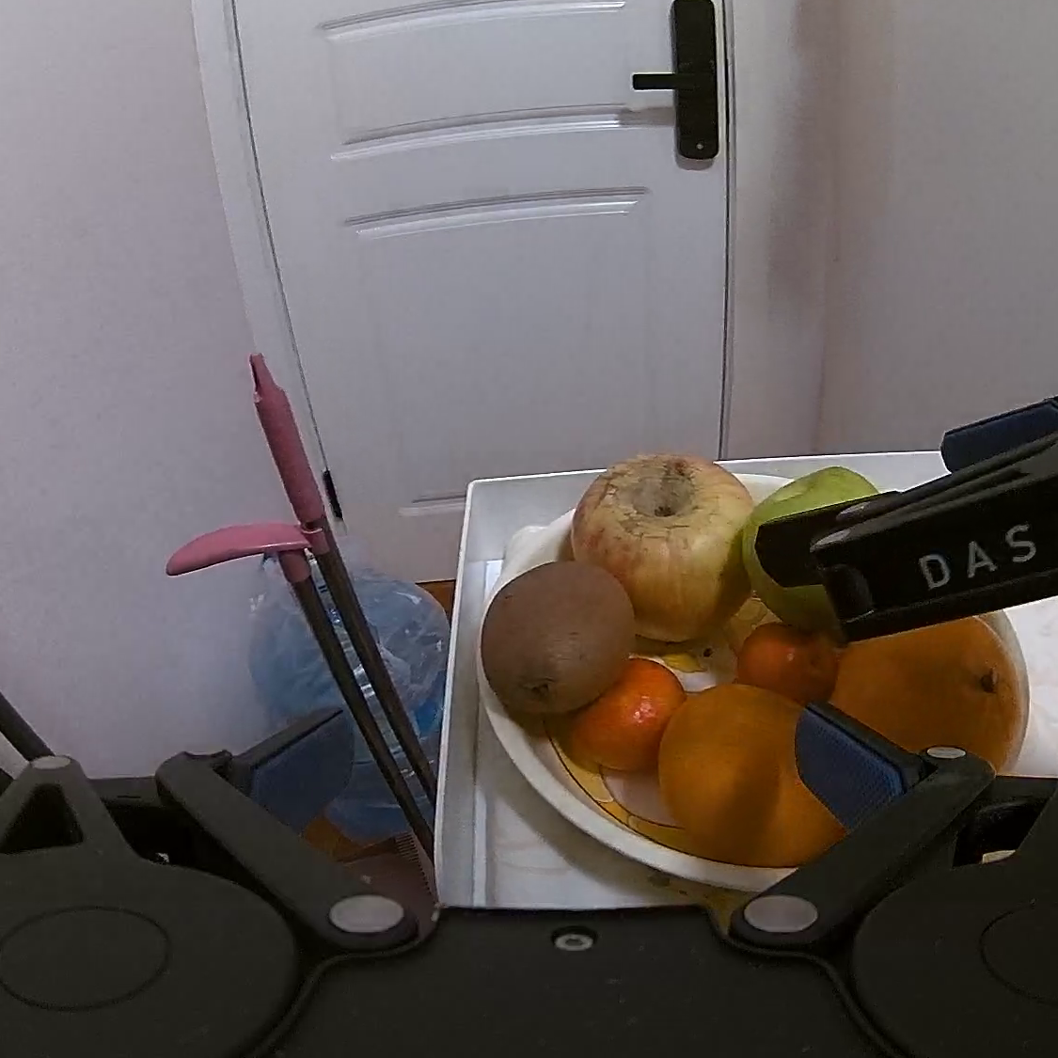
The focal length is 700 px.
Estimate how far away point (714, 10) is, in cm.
82.2
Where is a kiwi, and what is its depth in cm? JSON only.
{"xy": [560, 629], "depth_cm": 20.9}
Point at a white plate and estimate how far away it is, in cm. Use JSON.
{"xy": [539, 773], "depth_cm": 19.9}
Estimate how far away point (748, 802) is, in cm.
17.1
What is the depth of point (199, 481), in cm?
91.7
